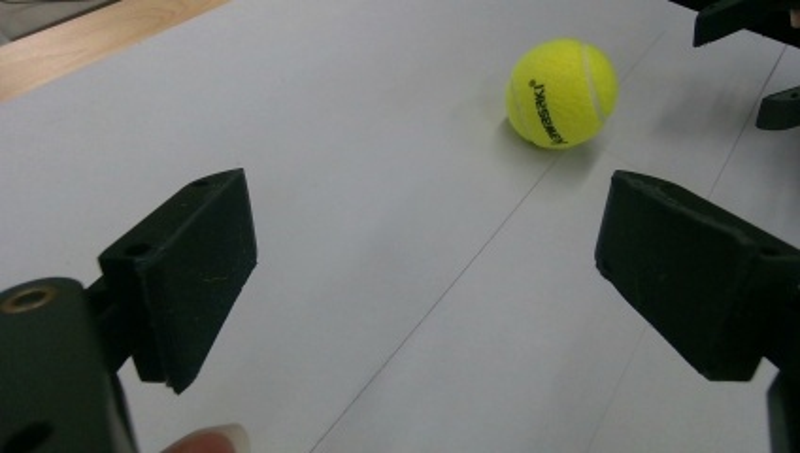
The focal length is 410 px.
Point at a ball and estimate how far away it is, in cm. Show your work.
Location: (563, 91)
Endpoints: (506, 93), (617, 93)
Size in pixels = 617 - 506 = 111 px
Physical size ≈ 6.4 cm
Depth = focal length · physical size / size in pixels = 410 · 6.4 / 111 = 23.6 cm
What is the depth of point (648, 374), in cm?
19.8
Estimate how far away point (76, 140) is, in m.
0.25
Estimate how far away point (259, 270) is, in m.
0.21
